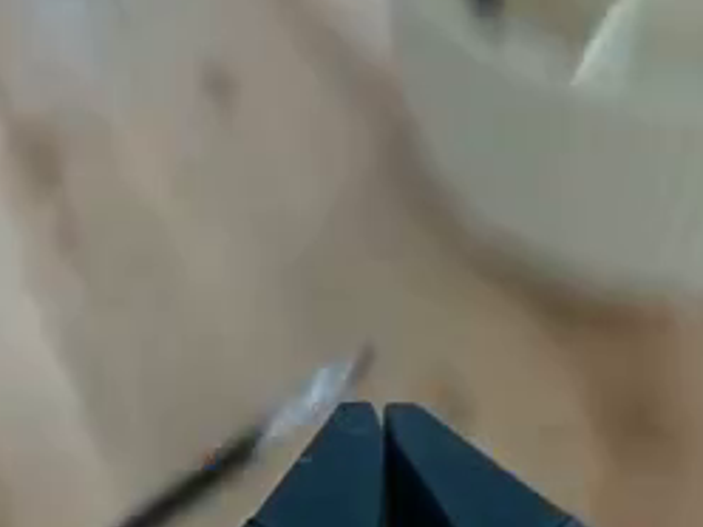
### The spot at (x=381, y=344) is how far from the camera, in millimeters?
259 mm, roughly.

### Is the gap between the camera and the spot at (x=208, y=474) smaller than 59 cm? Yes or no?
Yes

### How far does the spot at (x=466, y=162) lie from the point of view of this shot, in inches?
Looks like 8.9 in.

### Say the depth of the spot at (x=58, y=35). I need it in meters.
It's about 0.346 m away.

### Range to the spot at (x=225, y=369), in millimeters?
259 mm, roughly.

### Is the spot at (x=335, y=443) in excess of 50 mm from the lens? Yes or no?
Yes

